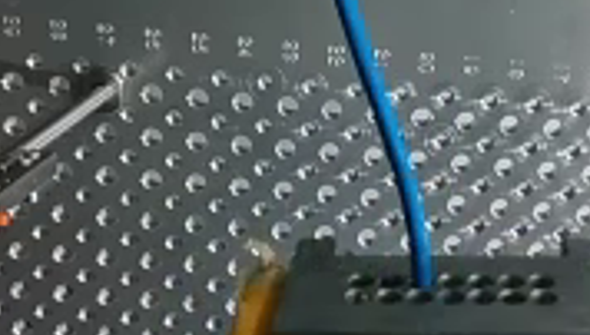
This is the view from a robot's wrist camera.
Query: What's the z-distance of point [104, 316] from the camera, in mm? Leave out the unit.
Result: 493
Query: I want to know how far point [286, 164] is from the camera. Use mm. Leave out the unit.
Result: 458
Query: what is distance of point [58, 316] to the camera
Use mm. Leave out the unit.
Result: 496
